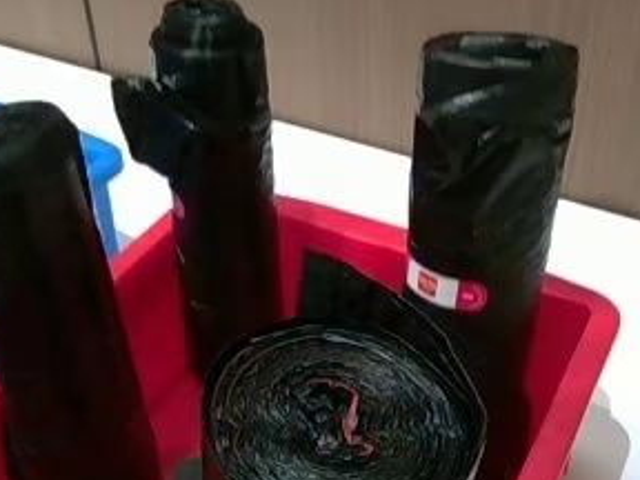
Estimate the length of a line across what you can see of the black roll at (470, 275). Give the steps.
True span ≈ 4.2 cm
Opposite edges: (410, 269), (541, 282)
Span in the image = √((541 − 410)² + (282 − 269)²) = 132 px
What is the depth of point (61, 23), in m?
0.624
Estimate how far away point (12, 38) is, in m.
0.662
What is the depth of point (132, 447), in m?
0.283
